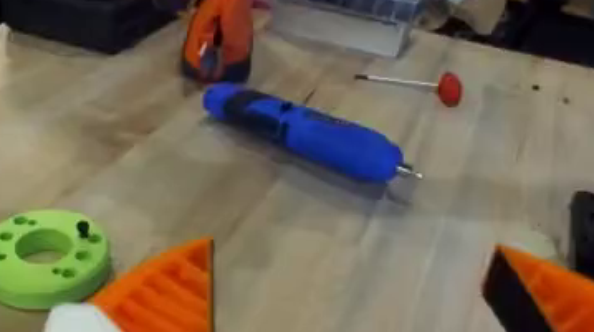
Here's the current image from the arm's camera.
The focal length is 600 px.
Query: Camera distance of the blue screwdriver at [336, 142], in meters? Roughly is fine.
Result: Roughly 0.53m.
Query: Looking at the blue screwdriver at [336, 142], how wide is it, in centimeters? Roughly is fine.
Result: Roughly 4cm.
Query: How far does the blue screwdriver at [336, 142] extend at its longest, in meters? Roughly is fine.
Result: Roughly 0.22m.
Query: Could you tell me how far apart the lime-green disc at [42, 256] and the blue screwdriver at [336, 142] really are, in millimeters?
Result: Roughly 272mm.
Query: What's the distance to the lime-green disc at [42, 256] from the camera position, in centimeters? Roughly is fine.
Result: Roughly 43cm.
